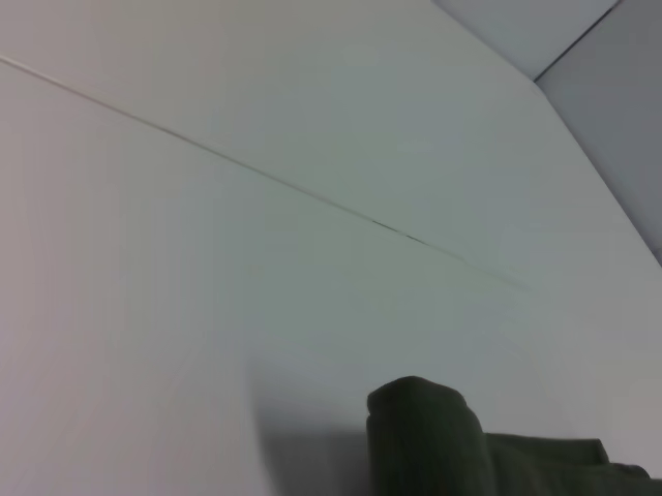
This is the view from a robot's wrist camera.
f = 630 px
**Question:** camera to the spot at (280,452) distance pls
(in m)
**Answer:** 0.228 m

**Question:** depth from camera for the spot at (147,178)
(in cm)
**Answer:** 27.5 cm

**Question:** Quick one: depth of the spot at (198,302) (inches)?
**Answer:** 9.7 in

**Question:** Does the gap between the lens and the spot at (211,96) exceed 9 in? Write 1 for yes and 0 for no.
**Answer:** 1

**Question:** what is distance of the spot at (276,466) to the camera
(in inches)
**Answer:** 8.8 in

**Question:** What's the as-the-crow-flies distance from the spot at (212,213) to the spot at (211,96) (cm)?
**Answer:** 9.6 cm

